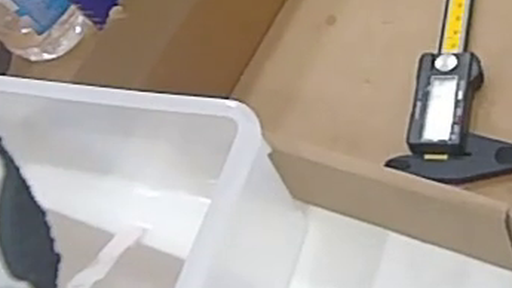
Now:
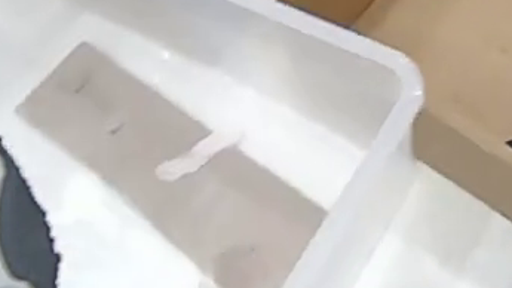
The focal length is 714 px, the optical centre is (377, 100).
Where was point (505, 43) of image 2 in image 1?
[369, 75]
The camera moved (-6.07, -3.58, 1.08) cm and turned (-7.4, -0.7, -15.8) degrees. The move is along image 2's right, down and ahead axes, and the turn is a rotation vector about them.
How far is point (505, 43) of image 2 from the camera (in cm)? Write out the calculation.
Same point in image 1: (369, 75)
Lens distortion: small
Corrected for the turn = (369, 75) rotated by (7.4, 0.7, 15.8) degrees = (398, -17)
Parallax in x = 398 − 505 = -107 px
Pixels from centre = 398 − 377 = 21 px
Depth = (focal length × move right − pixels from centre × move ahead) / parallax = (714 × (-6.07) − 21 × 1.08) / (-107) = (-4333.98 − 22.68) / (-107) = -4356.66 / (-107) = 40.7 cm
